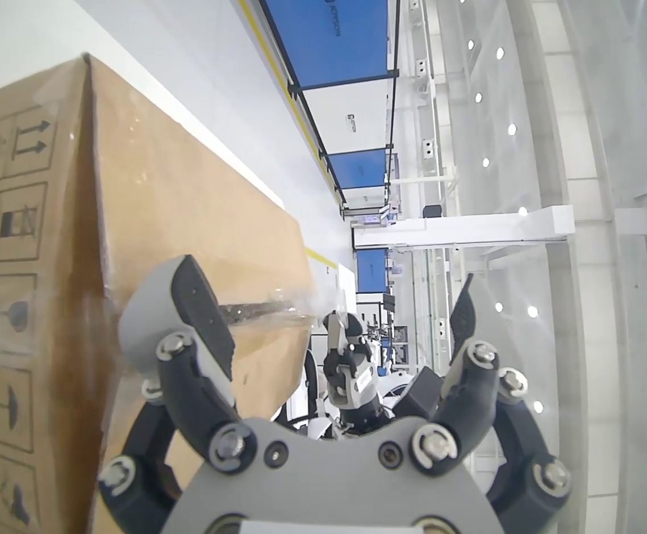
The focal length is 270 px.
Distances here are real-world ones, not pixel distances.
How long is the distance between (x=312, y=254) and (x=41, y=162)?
352.4 cm

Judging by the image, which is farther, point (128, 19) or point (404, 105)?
point (404, 105)

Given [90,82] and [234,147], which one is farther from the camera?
[234,147]

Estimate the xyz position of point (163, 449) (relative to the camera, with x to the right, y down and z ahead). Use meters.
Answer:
(-0.046, 0.052, 0.077)

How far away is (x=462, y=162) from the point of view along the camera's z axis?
5.806 metres

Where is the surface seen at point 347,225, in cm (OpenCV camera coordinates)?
(59.5, -98.5, 645.9)

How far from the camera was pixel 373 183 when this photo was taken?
15.937 feet

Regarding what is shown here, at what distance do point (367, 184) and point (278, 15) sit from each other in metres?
3.147

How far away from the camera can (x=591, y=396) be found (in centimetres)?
366.4

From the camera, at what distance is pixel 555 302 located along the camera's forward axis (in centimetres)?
441.5

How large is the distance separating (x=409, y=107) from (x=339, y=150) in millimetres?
3042

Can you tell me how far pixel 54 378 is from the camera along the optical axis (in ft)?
0.320

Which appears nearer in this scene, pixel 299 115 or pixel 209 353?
pixel 209 353

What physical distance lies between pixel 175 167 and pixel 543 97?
242.85 inches

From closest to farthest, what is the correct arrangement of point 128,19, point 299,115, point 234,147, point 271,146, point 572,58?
point 128,19 < point 234,147 < point 271,146 < point 299,115 < point 572,58

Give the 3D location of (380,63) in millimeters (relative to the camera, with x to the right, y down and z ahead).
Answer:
(533, -1914, 2443)

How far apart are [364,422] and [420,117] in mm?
6744

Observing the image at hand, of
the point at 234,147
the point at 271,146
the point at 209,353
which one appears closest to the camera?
the point at 209,353

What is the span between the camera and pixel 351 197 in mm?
5503

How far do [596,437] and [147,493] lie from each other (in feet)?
19.816

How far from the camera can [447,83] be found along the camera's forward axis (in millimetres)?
5761

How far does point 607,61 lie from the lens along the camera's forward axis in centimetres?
323.6

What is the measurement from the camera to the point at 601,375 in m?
3.633
